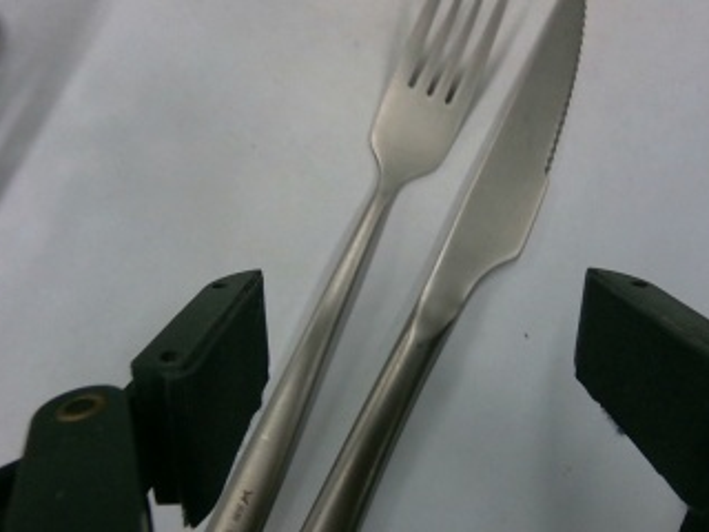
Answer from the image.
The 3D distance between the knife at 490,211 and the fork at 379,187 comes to 3 cm.
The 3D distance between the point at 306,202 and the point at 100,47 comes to 8 cm.
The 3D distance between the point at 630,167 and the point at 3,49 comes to 19 cm.
